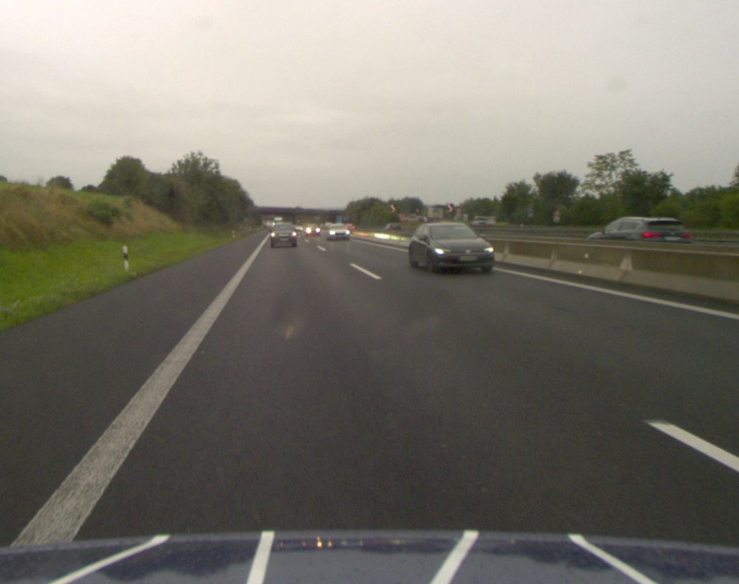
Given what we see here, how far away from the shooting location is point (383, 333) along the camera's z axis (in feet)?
30.0

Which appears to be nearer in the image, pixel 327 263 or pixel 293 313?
pixel 293 313

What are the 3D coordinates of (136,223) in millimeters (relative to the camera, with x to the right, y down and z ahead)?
(-15437, -4426, 36995)

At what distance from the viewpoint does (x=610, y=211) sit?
84.7m

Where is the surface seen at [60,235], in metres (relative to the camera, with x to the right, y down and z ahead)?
(-12.58, -2.21, 22.40)

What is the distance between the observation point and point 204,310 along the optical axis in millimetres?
11502

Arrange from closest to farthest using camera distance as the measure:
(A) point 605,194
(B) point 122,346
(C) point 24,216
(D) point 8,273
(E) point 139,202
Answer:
(B) point 122,346
(D) point 8,273
(C) point 24,216
(E) point 139,202
(A) point 605,194

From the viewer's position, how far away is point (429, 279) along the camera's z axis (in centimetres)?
1689

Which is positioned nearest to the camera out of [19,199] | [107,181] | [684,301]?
[684,301]

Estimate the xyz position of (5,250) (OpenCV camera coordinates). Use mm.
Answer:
(-11690, -1257, 17460)

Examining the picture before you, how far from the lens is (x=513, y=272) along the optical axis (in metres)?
18.7

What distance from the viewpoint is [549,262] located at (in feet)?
59.4

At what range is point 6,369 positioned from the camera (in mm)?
6739

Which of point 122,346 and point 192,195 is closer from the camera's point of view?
point 122,346

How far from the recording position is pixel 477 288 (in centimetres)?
1479

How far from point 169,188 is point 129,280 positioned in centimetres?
4385

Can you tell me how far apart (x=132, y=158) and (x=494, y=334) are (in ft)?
158

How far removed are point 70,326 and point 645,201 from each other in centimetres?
7720

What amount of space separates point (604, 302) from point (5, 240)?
56.4 feet

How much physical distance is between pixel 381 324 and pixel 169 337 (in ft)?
11.1

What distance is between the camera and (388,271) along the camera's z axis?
19.3 meters

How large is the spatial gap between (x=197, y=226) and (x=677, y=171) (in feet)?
180
